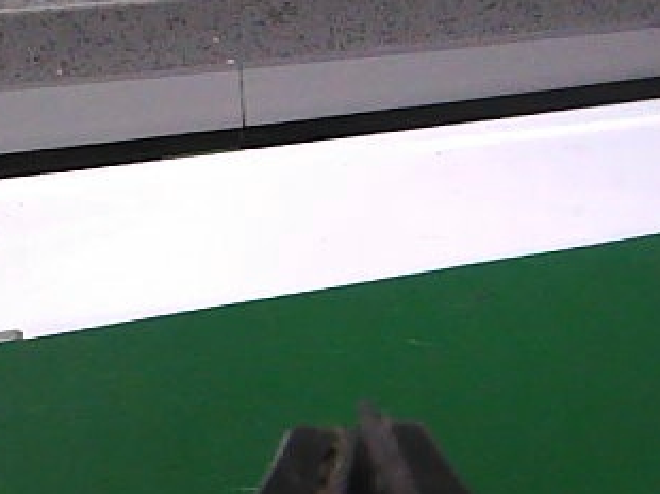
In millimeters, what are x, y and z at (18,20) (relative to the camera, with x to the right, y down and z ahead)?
(-146, -106, 495)

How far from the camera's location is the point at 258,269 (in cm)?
50.4

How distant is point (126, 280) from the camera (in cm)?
49.7

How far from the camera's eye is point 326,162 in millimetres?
566

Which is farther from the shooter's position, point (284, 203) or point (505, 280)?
point (284, 203)

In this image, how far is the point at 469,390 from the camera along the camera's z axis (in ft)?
1.174

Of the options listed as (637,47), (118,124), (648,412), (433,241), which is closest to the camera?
(648,412)

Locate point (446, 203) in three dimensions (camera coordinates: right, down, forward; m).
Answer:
(0.060, -0.023, 0.540)

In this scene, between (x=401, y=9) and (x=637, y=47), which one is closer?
(x=401, y=9)

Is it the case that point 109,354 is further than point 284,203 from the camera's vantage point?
No

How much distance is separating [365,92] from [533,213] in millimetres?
116

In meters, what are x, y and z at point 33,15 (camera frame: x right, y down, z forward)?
(-0.139, -0.108, 0.494)

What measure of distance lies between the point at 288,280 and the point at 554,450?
0.190 metres

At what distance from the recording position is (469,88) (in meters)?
0.588

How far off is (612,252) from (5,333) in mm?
232

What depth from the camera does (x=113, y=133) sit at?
1.838ft

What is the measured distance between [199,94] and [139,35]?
0.052 meters

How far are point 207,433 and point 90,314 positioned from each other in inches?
6.08

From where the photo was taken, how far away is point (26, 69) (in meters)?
0.515

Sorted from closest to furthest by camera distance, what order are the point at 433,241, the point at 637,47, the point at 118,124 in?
the point at 433,241, the point at 118,124, the point at 637,47

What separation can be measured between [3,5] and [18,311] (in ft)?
0.472

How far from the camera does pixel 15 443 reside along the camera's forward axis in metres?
0.344

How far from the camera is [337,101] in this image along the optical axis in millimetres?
576
